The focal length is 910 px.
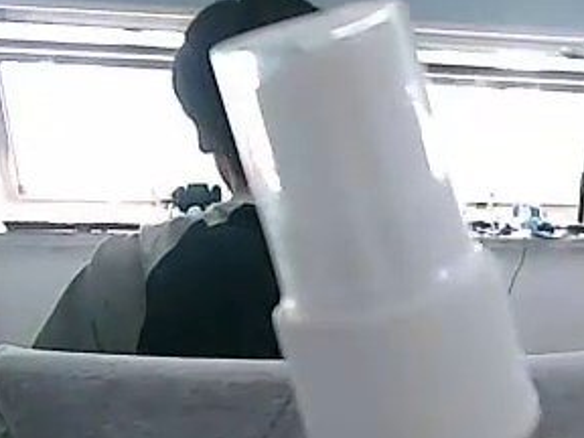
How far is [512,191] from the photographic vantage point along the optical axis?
2627mm

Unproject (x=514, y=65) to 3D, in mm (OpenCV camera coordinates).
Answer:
(635, -439, 2624)

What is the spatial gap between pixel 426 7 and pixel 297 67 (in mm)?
2463

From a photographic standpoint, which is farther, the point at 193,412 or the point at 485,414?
the point at 193,412

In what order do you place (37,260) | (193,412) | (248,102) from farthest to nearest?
(37,260)
(193,412)
(248,102)

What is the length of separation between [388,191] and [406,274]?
1.1cm

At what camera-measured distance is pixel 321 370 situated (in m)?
0.124

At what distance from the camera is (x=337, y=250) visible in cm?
12.0

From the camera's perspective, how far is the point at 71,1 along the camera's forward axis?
244.8cm

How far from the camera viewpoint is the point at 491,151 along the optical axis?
2.625 m

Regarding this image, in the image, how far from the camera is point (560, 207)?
2623mm

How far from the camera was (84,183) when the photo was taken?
101.07 inches

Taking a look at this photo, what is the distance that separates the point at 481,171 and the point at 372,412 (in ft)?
8.415

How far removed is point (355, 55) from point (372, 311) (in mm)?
32

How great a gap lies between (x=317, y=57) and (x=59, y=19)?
244.6 cm

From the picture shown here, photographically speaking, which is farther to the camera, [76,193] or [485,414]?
[76,193]

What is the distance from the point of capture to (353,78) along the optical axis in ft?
0.383

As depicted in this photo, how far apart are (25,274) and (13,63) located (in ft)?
1.792

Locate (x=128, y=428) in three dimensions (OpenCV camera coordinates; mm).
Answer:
(-98, 127, 559)

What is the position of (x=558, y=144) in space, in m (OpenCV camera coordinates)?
(0.774, -0.220, 2.630)

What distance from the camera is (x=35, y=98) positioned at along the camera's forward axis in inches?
100.66

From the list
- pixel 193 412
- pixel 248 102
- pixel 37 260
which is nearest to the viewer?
pixel 248 102
